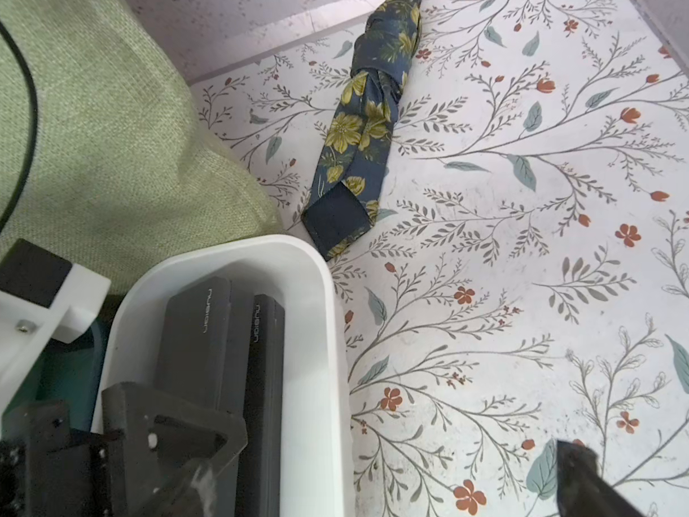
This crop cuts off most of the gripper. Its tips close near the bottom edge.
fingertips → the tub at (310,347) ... 21 cm
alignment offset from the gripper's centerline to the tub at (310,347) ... Left 6 cm / down 10 cm
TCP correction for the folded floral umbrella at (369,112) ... Left 2 cm / up 5 cm
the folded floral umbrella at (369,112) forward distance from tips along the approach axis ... 32 cm
